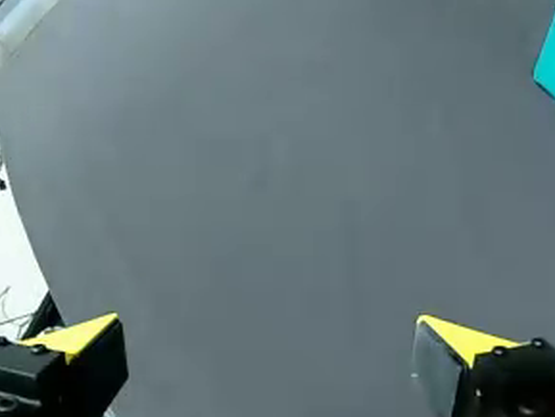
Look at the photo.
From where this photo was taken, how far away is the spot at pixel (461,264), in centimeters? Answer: roughly 38.9 cm
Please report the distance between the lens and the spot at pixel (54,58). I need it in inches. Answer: roughly 27.4 in
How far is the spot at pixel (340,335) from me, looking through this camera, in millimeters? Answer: roughly 410 mm
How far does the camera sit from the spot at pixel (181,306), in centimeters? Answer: roughly 47.2 cm
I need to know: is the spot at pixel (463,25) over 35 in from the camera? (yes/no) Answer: no
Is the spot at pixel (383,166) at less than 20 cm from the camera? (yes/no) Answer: no
